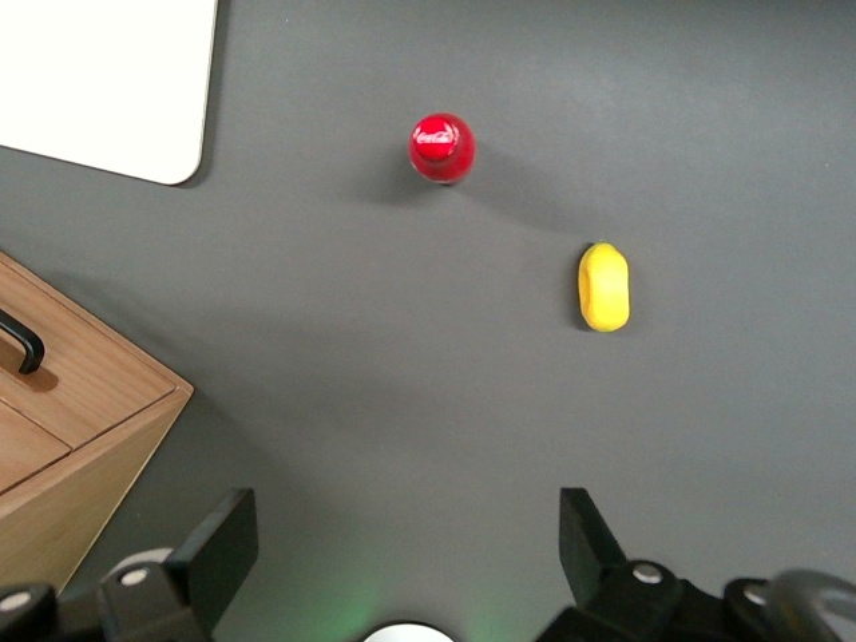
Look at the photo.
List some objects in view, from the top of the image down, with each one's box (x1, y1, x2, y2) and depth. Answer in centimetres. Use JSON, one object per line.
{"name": "white rectangular board", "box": [0, 0, 217, 185], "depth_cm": 49.8}
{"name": "red ball", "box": [409, 112, 476, 185], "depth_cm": 32.4}
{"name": "yellow oblong object", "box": [578, 242, 630, 332], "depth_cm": 47.0}
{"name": "wooden drawer cabinet", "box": [0, 254, 193, 586], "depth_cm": 42.3}

